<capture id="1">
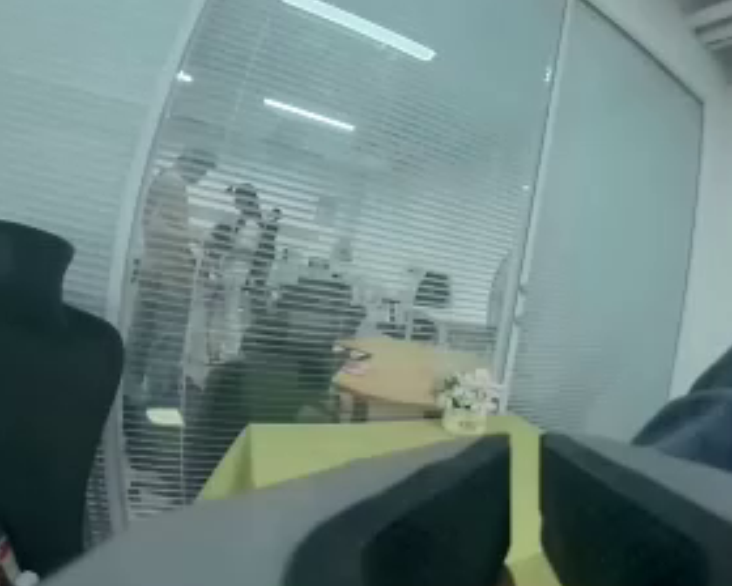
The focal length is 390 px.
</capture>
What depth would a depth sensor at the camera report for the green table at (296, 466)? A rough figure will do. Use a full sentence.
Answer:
The estimated depth of the green table at (296, 466) from the camera is 845 millimeters.
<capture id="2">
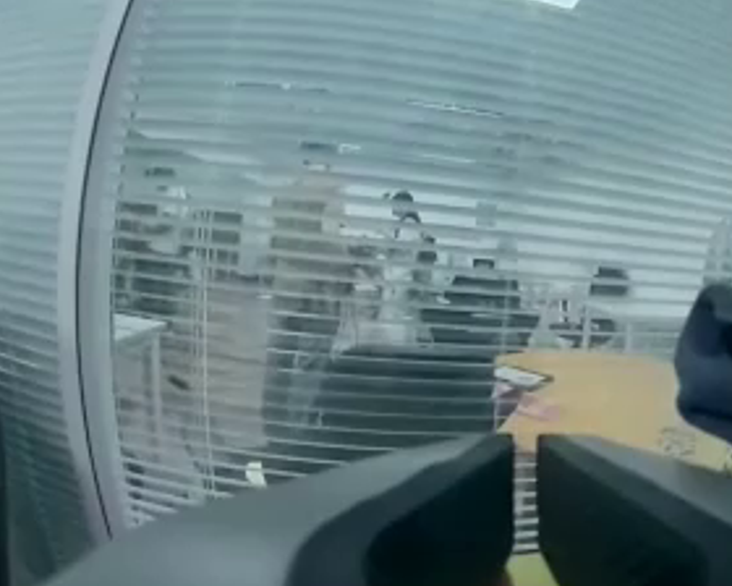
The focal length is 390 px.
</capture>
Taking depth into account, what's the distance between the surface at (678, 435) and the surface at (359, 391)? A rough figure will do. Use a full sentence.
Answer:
The surface at (359, 391) lies at a distance from the surface at (678, 435) of about 433 millimeters.
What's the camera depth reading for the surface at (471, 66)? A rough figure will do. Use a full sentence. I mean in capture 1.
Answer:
The distance from the camera to the surface at (471, 66) is 1092 millimeters.
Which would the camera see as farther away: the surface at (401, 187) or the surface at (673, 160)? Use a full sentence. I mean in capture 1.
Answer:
Looking at the surface at (401, 187) and the surface at (673, 160), the one further back is the surface at (673, 160).
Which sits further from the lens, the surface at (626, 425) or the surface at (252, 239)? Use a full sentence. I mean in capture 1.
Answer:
Of the surface at (252, 239) and the surface at (626, 425), the camera is farther from the surface at (626, 425).
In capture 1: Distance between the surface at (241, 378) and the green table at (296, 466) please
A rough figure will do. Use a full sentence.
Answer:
A string stretched from the surface at (241, 378) to the green table at (296, 466) would measure 285 millimeters.
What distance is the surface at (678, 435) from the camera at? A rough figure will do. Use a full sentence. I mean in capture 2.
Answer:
The z-distance from the camera to the surface at (678, 435) is 417 millimeters.
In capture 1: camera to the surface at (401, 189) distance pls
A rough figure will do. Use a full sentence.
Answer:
Measured from the camera, the surface at (401, 189) is 1083 millimeters away.
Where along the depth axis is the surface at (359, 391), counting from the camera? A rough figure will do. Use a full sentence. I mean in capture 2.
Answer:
The surface at (359, 391) appears at a camera distance of 480 millimeters.
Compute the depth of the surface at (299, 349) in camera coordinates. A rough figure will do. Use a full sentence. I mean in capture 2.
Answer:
In camera coordinates, the surface at (299, 349) has a depth of 484 millimeters.
